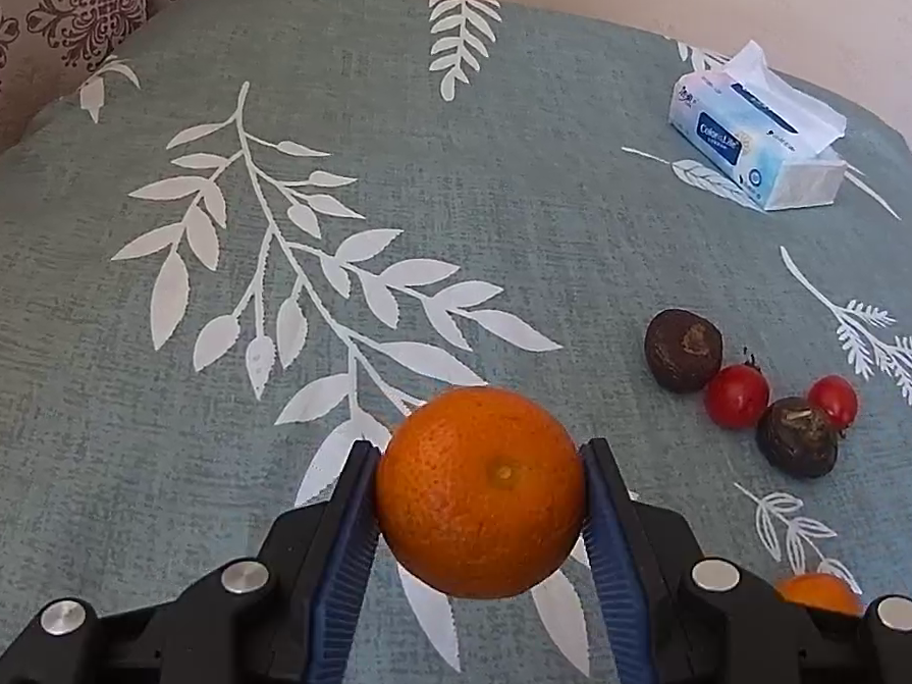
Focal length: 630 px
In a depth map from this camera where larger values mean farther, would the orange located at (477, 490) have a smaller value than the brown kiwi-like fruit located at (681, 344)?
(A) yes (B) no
(A) yes

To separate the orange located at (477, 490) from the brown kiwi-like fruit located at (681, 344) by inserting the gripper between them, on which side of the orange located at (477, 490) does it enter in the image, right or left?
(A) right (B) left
(A) right

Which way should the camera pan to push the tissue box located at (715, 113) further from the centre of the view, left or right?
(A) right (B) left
(B) left

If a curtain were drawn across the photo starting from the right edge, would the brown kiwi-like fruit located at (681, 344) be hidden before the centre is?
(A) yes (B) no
(A) yes

